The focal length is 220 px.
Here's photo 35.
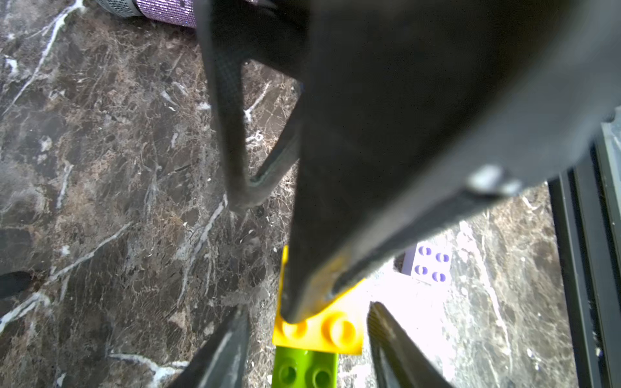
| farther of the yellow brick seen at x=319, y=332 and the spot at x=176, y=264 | the spot at x=176, y=264 |
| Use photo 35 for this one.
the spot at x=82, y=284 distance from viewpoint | 200 millimetres |
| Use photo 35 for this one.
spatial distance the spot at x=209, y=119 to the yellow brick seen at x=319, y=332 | 230 millimetres |
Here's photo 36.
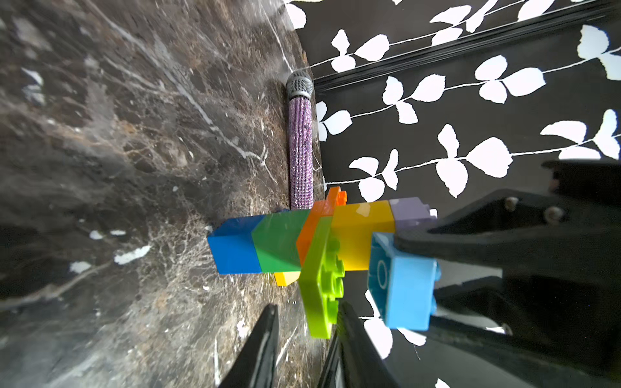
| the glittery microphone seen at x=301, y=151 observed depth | 355 millimetres |
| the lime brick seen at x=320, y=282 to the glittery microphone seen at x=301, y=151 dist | 268 millimetres |
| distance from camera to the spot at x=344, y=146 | 736 millimetres |
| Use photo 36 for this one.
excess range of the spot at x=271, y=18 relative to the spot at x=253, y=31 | 78 millimetres |
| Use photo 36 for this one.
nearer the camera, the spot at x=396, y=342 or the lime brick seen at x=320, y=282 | the lime brick seen at x=320, y=282 |
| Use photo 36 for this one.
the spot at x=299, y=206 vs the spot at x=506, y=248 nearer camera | the spot at x=506, y=248 |
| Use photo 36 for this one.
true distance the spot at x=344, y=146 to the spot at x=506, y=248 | 673 millimetres |
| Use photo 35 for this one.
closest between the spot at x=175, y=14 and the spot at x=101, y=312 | the spot at x=101, y=312 |
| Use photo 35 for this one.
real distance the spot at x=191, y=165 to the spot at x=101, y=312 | 147 millimetres |
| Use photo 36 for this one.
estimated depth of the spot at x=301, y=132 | 363 millimetres |
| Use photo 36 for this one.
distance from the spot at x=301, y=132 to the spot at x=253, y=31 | 145 millimetres |
